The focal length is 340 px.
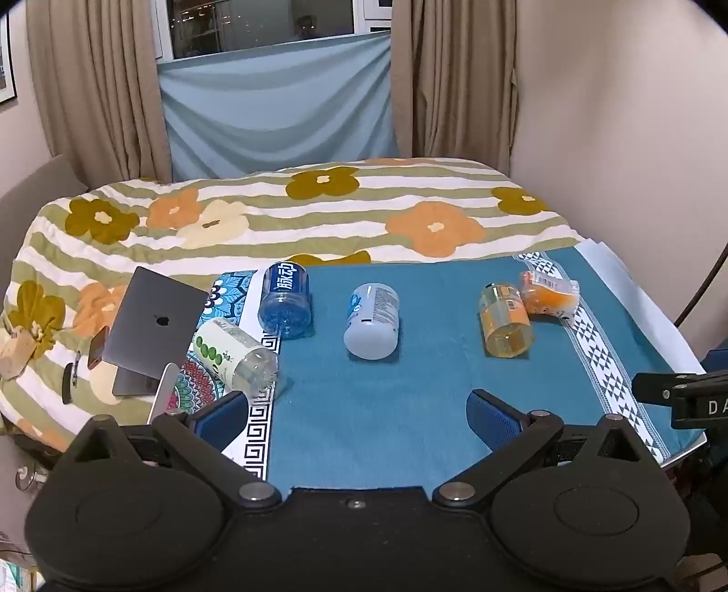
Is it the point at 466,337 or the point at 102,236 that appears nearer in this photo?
the point at 466,337

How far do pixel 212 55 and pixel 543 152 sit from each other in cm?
150.5

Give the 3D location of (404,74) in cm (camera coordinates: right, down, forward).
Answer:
(20.7, -103.9, 117.4)

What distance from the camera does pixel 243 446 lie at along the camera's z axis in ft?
1.061

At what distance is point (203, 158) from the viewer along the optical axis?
1.434m

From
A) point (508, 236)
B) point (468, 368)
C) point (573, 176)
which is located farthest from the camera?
point (573, 176)

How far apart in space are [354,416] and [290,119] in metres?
1.496

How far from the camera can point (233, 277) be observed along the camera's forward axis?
527mm

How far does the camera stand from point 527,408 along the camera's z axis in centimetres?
33.7

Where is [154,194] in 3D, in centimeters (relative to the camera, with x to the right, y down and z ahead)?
(-86.7, -52.4, 120.6)

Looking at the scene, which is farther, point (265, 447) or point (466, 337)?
point (466, 337)

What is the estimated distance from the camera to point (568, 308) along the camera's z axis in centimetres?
39.2

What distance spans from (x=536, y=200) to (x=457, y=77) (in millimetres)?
693

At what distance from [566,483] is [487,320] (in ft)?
1.124

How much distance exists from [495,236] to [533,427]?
91.3cm

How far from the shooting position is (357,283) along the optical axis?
0.503 m

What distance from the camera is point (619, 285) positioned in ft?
1.438

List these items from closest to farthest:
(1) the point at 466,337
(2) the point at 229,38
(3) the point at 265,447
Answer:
(3) the point at 265,447, (1) the point at 466,337, (2) the point at 229,38

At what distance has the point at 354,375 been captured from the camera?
0.384 m

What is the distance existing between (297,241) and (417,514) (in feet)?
3.024

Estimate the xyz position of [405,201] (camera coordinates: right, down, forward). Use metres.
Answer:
(0.158, -0.371, 1.041)

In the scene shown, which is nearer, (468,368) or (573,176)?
(468,368)

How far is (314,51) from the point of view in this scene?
1169 millimetres
